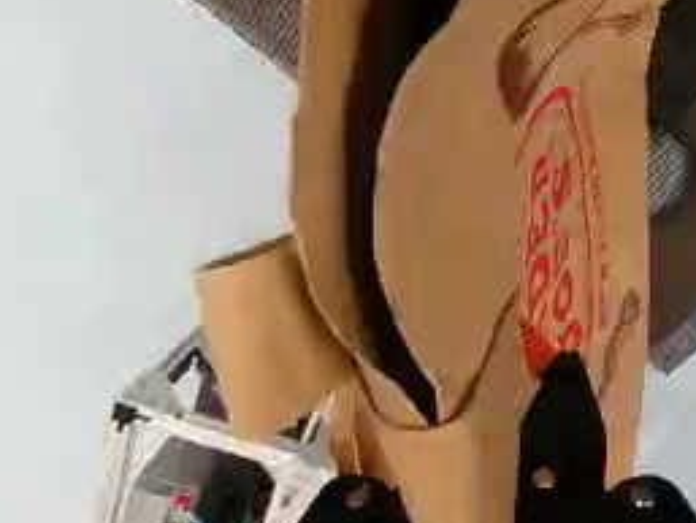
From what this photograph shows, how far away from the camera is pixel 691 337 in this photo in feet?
1.569

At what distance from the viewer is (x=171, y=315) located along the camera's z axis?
4.472 feet

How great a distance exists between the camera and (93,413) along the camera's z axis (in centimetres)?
147.2

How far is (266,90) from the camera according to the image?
1.165m

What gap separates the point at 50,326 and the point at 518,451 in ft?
4.703

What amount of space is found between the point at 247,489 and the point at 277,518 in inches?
6.92

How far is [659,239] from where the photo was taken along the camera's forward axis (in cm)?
46.1

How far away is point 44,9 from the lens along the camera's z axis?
1.213 meters

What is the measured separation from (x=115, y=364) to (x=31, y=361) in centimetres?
17.0

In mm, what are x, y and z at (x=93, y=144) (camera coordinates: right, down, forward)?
(-441, -212, 1279)

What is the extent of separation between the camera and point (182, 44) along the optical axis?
117.4 centimetres

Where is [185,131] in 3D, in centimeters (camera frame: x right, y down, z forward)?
(-27.6, -23.2, 122.7)

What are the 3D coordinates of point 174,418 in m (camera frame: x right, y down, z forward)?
(-0.162, 0.154, 0.702)

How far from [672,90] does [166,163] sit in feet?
3.273

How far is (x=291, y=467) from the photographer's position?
687 millimetres

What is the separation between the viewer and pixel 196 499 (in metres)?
0.856
